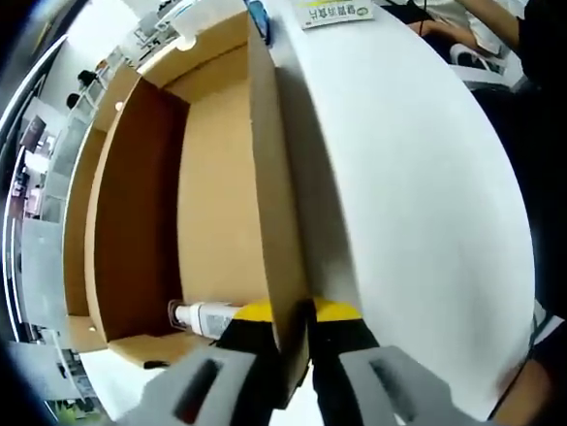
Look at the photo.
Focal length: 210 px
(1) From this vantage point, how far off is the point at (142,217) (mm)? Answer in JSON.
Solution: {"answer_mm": 173}
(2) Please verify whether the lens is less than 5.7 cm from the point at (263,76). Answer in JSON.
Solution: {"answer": false}
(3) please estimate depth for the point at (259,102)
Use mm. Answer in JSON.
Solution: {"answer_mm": 108}
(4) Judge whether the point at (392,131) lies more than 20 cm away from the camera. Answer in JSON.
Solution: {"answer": false}
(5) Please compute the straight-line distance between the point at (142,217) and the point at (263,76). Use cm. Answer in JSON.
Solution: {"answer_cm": 17.2}
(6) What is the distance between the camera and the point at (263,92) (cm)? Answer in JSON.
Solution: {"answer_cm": 12.2}
